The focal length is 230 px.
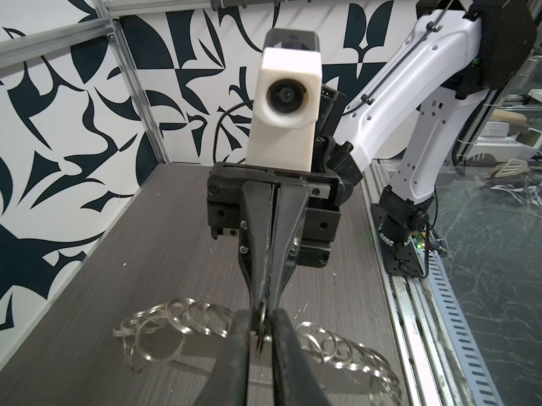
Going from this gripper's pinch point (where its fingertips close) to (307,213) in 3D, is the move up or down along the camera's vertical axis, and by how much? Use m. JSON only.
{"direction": "up", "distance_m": 0.041}

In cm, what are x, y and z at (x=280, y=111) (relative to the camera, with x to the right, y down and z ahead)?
(0.5, -5.1, 13.4)

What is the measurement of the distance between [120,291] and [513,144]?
3.723ft

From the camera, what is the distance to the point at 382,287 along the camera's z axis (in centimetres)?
49.2

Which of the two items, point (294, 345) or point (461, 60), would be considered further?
point (461, 60)

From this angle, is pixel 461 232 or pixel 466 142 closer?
pixel 461 232

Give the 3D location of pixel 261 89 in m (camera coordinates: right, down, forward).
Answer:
(-0.006, -0.060, 0.125)

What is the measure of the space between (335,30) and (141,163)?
0.72m

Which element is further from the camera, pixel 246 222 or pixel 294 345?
pixel 246 222

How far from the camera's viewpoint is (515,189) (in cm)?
65.1

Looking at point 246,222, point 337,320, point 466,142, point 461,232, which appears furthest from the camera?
point 466,142

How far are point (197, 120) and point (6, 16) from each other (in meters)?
0.46

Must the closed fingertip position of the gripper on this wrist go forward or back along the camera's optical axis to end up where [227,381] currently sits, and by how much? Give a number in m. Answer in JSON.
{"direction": "back", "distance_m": 0.040}

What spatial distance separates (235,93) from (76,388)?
2.399 feet

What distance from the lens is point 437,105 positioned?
1.163 feet

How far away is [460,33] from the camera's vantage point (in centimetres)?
25.4

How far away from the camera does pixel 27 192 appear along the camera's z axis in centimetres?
45.4

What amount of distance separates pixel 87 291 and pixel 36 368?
0.14 m

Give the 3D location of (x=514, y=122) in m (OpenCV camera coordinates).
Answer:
(0.768, -0.239, 0.749)

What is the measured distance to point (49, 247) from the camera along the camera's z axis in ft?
1.65

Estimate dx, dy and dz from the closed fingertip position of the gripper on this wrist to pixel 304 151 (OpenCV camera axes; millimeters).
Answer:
(29, -82, 69)

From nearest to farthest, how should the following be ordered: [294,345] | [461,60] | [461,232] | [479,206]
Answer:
[294,345] < [461,60] < [461,232] < [479,206]

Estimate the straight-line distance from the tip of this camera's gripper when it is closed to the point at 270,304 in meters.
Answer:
0.01

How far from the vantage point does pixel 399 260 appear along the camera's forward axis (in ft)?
1.71

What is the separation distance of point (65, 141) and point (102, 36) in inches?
12.10

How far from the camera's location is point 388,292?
485mm

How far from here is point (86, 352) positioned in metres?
0.42
